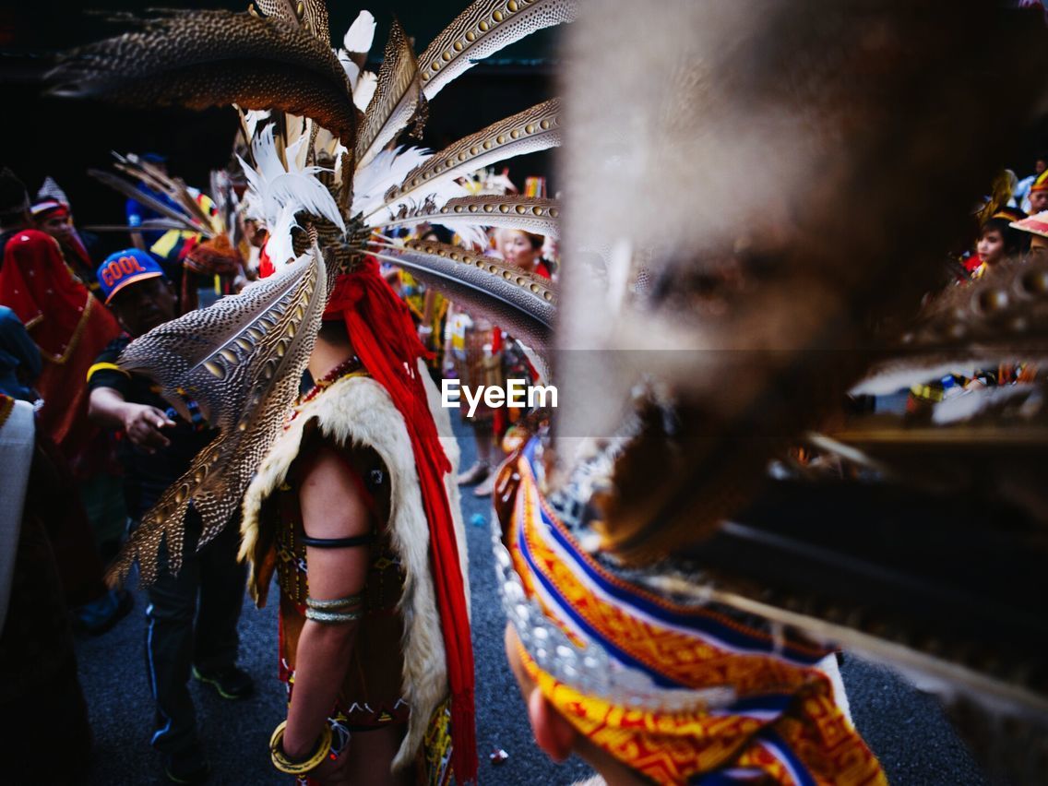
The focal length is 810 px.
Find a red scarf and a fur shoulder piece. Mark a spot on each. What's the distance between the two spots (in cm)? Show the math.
Red scarf: pixel (405, 389), depth ≈ 136.2 cm
Fur shoulder piece: pixel (405, 525), depth ≈ 125.5 cm
Offset in the image plane ≈ 21.3 cm
Depth offset = 136.2 - 125.5 = 10.7 cm
Straight-line distance = √(offset in the image plane² + depth offset²) = √(21.3² + 10.7²) = 23.8 cm
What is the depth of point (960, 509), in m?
0.58
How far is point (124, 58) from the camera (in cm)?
86.7
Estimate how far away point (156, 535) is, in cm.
111.1
